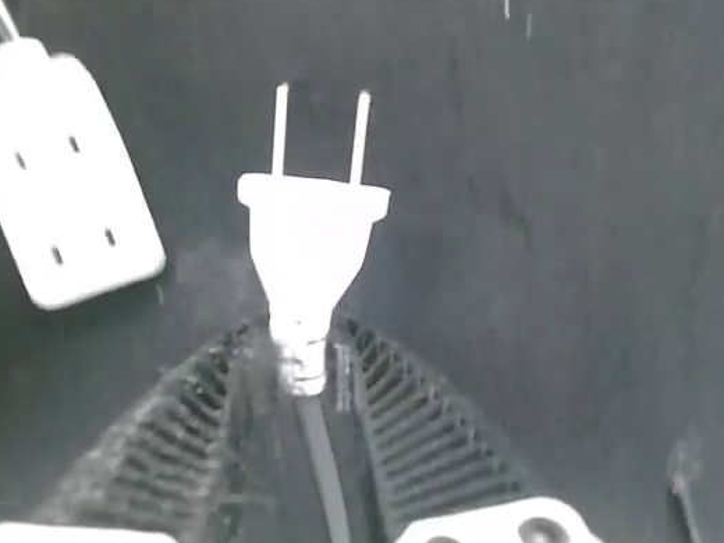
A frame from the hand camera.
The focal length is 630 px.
How far is the white outlet socket seen at [60, 190] located from the spot at [142, 313]?
Options: 3.8 centimeters | 6.7 centimeters
3.8 centimeters
Looking at this photo, what's the depth of the white two-prong plug seen at [311, 224]?
Options: 5.8 centimeters | 11.2 centimeters
11.2 centimeters
What's the depth of the white outlet socket seen at [60, 190] in this frame?
Options: 8.4 centimeters | 14.0 centimeters
14.0 centimeters
